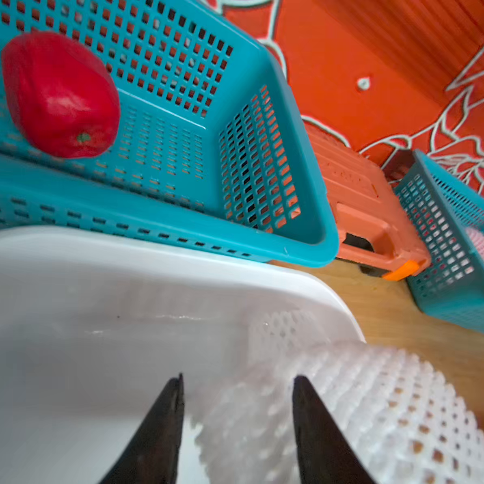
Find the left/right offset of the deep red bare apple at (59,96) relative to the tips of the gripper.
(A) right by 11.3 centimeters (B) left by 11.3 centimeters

B

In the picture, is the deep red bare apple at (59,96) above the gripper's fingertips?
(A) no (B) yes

B

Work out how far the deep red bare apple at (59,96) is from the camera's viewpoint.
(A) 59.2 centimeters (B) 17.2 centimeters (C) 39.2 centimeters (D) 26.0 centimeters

B

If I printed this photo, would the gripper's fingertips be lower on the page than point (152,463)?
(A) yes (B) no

B

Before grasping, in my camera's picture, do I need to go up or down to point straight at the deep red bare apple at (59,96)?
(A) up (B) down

A

